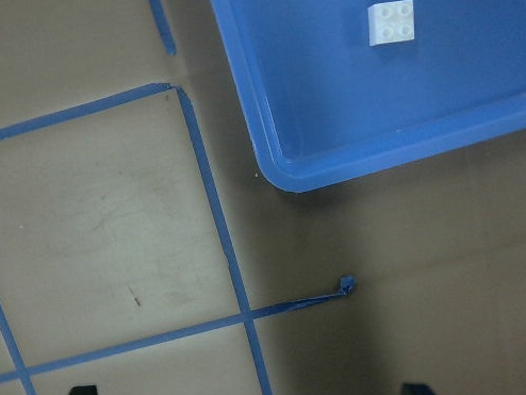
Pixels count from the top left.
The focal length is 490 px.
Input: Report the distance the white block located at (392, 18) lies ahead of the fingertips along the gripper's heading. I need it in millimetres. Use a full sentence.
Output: The along-axis distance from the fingertips to the white block located at (392, 18) works out to 273 mm.
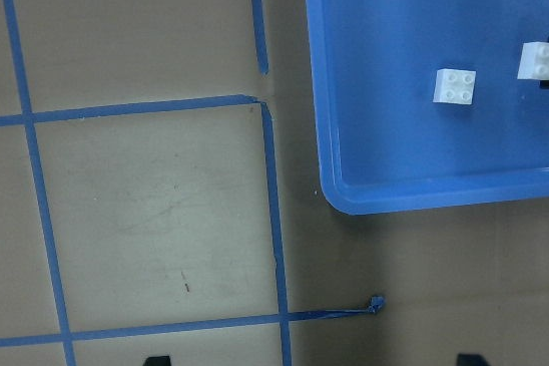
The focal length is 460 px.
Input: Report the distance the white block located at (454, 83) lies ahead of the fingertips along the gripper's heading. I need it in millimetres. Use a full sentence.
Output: The along-axis distance from the fingertips to the white block located at (454, 83) works out to 310 mm.
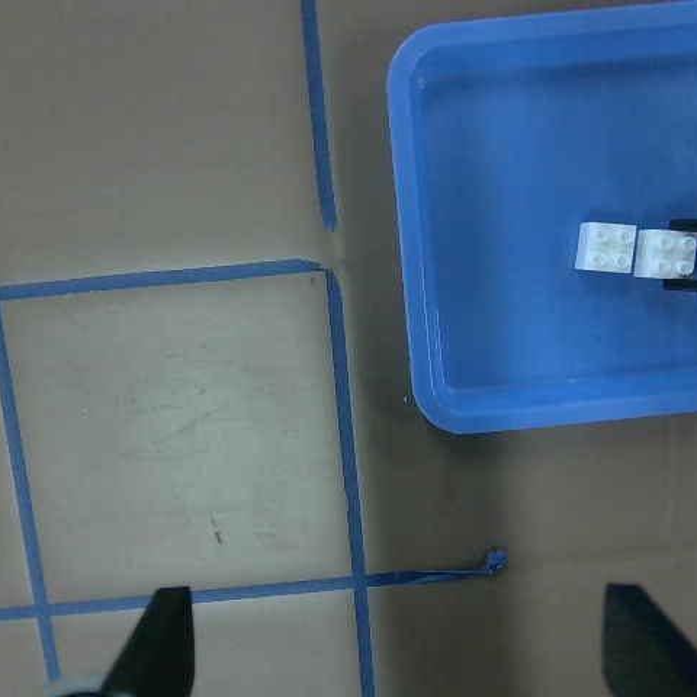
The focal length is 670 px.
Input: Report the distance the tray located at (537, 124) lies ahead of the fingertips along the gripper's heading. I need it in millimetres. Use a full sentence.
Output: The along-axis distance from the fingertips to the tray located at (537, 124) works out to 322 mm.
